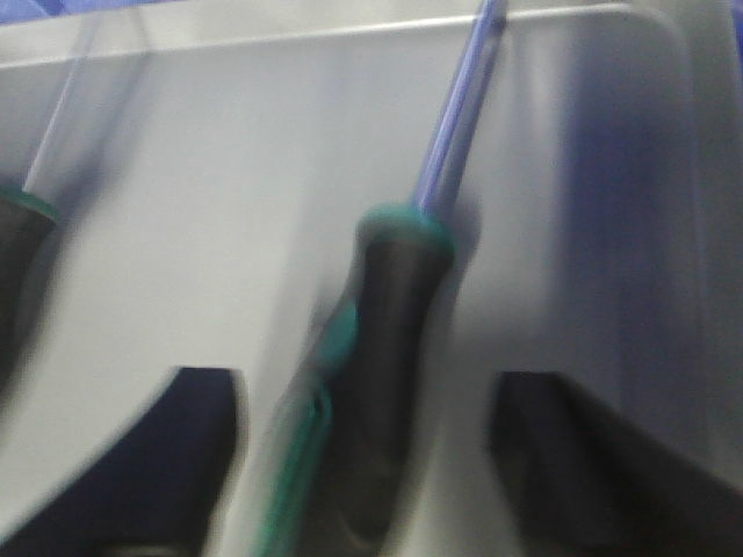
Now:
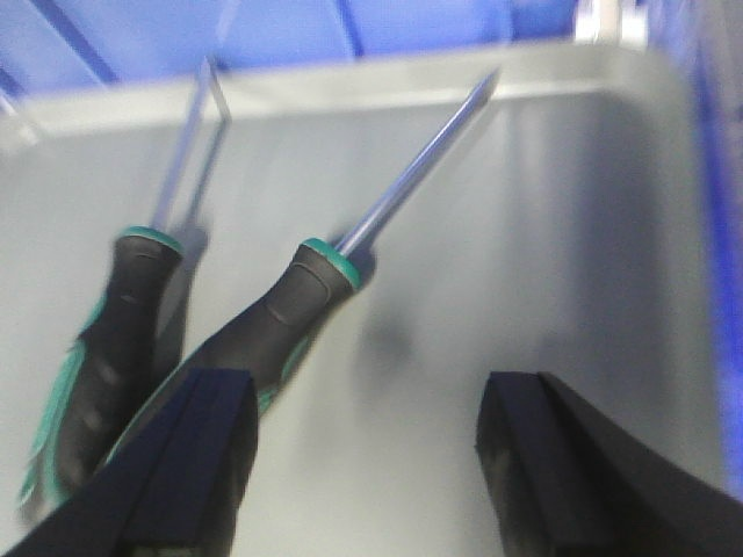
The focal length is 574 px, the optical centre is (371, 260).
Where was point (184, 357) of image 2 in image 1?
hidden
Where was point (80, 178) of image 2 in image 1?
[18, 117]
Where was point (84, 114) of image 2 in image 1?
[19, 42]
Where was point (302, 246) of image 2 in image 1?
moved
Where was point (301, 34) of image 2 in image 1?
out of view
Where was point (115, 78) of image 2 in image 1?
out of view
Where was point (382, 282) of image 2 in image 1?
hidden
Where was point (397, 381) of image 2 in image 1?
hidden
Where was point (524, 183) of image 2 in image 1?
[530, 124]
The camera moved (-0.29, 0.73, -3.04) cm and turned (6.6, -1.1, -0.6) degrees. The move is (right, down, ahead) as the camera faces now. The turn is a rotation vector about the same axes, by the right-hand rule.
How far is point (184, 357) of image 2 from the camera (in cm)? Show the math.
Match in image 1: hidden, so can't triangulate
Depth ≈ 22.7 cm
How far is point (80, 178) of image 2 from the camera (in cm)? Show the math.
Match in image 1: (18, 117)
Lens distortion: small
Corrected for the turn = (18, 117) rotated by (-6.6, 1.1, 0.6) degrees = (42, 183)
Parallax in x = 42 - 80 = -38 px
Pixels from centre = 42 - 371 = -329 px
Depth = (focal length × move right - pixels from centre × move ahead) / parallax = (574 × (-0.29) - (-329) × (-3.04)) / (-38) = (-166.46 - 1000.16) / (-38) = -1166.62 / (-38) = 30.7 cm
